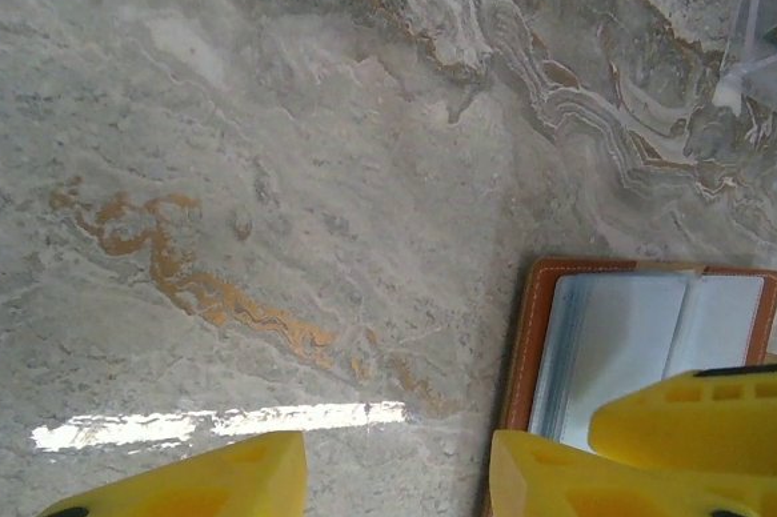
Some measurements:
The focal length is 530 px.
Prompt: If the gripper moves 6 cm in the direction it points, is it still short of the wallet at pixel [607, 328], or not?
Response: yes

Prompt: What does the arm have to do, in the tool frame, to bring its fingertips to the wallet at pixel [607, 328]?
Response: right: 3.0 in, then down: 1.2 in, then forward: 3.6 in

